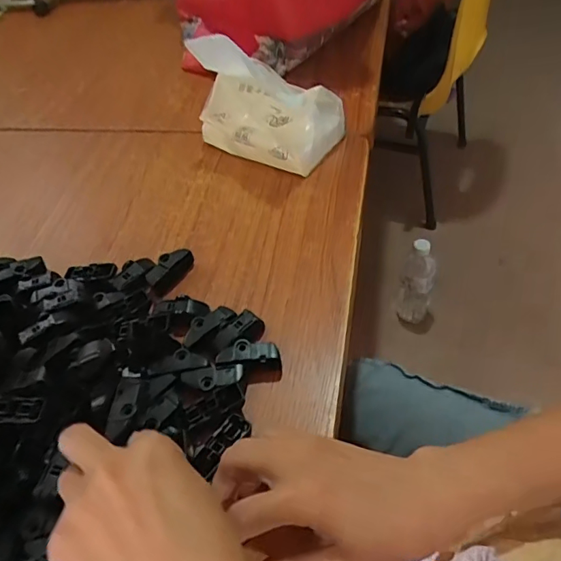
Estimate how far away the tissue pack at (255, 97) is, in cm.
49.8
